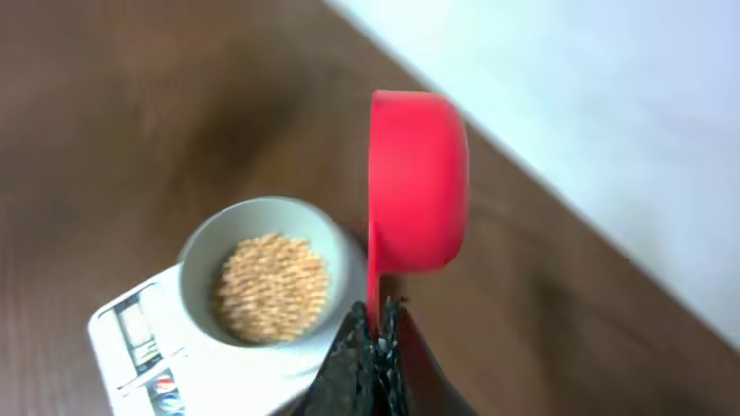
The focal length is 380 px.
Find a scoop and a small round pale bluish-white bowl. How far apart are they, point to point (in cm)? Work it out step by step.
Scoop: at (417, 156), depth ≈ 10.4 cm
Small round pale bluish-white bowl: at (273, 214), depth ≈ 31.5 cm
Gap across the image ≈ 9.5 cm
Depth gap = 31.5 - 10.4 = 21.1 cm
Total distance = √(gap across the image² + depth gap²) = √(9.5² + 21.1²) = 23.1 cm
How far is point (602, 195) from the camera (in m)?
0.386
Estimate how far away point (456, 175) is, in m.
0.106
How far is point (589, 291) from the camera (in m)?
0.372
